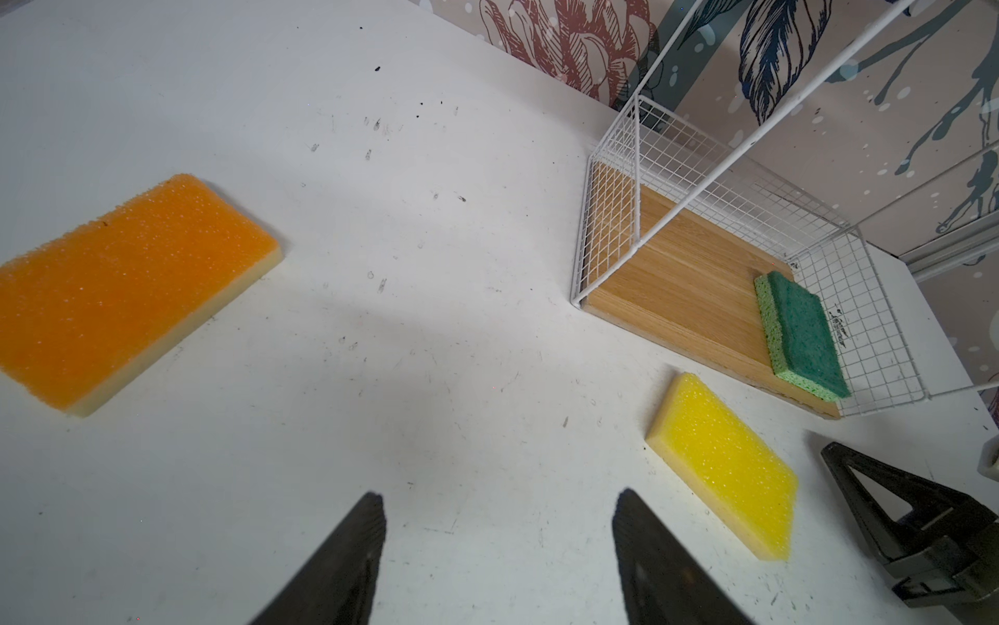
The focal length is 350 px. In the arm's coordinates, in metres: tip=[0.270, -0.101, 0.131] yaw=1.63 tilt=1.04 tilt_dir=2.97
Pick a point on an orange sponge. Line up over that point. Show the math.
Orange sponge: at (129, 292)
Spot straight below the gripper: (412, 517)
Gap right in the image ~ -0.154 m
Gap up in the image ~ 0.091 m
Image right, in the arm's axes = (cos(yaw), sin(yaw)) = (cos(1.63), sin(1.63)) = (-0.059, 0.998)
Image up, in the arm's axes = (-sin(yaw), cos(yaw)) = (-0.998, -0.059)
Move = gap right * image right + gap up * image up = -0.154 * (-0.059, 0.998) + 0.091 * (-0.998, -0.059) = (-0.082, -0.159) m
Target = tip + move = (0.270, -0.101) + (-0.082, -0.159) = (0.188, -0.260) m
Length of the move = sqrt((-0.082)**2 + (-0.159)**2) = 0.179 m
Lined up already (within 0.02 m)? 0.179 >= 0.02, so no
